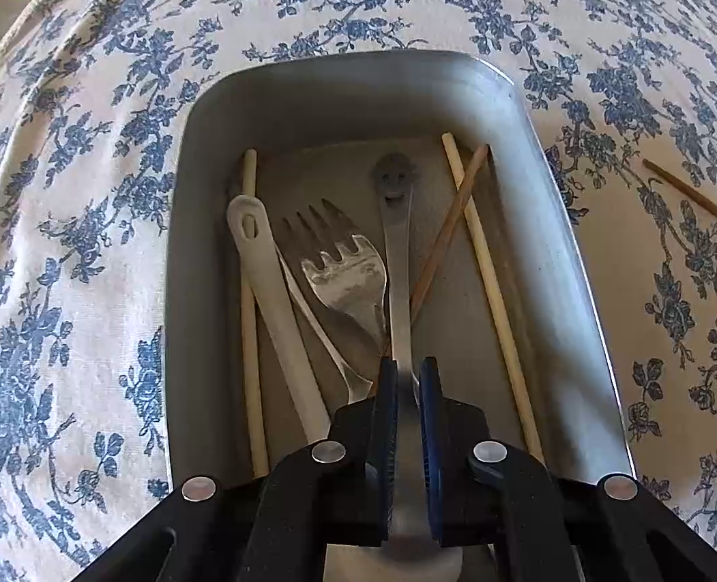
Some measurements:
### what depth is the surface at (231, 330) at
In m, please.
0.154 m

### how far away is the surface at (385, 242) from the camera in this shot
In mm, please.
155 mm

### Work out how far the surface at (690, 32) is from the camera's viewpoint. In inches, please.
9.4 in

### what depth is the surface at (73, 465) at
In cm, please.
14.2 cm

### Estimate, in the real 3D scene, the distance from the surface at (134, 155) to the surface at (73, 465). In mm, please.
158 mm

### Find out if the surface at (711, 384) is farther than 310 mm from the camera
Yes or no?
no

